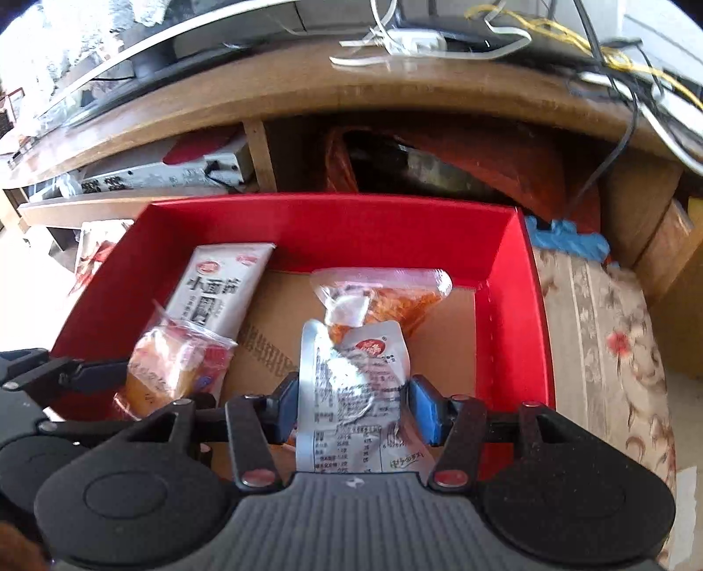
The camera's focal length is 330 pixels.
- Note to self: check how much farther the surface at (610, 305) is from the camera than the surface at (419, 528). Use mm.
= 152
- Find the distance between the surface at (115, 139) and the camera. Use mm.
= 212
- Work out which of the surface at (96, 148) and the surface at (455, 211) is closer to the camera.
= surface at (455, 211)
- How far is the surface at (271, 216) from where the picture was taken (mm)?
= 213
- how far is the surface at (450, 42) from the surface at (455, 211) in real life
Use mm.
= 217
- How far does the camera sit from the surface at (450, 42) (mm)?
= 239
